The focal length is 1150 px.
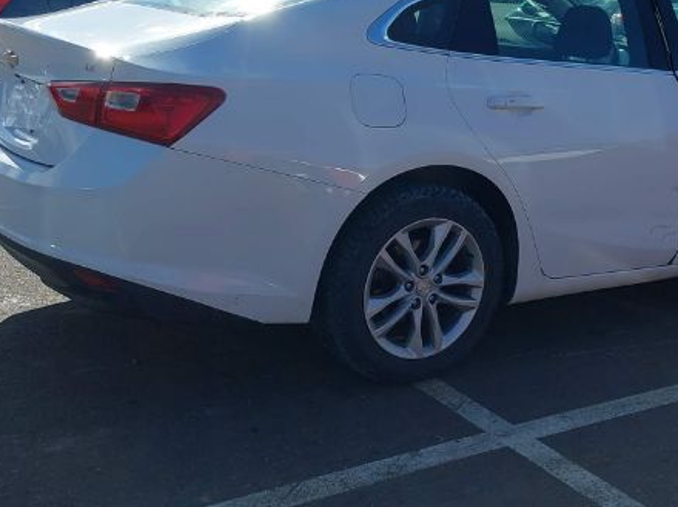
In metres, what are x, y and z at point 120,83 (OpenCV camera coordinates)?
(-0.72, -0.56, 3.86)

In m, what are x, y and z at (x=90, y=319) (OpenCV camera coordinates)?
(-1.05, 0.28, 5.01)

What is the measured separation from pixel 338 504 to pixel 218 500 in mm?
359

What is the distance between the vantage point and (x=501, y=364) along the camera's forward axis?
183 inches

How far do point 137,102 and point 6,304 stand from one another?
1722 mm

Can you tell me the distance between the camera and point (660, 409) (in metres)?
4.23

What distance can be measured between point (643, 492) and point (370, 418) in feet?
3.33

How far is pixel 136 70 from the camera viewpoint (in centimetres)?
385

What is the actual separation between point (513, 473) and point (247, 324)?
1050mm

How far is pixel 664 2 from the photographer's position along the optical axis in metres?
4.89

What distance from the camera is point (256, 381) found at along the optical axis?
4421mm

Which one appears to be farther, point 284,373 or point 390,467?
point 284,373

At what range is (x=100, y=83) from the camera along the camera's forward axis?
12.8ft

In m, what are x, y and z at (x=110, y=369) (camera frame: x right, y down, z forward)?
(-0.86, 0.44, 4.50)

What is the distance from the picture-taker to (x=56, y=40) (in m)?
4.18

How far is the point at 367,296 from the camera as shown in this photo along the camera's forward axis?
165 inches

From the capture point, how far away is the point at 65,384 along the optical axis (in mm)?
4350

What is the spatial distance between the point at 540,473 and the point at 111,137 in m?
1.78

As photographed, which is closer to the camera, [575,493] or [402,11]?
[575,493]

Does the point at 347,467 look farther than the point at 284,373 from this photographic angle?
No

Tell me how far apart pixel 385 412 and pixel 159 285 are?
3.08ft
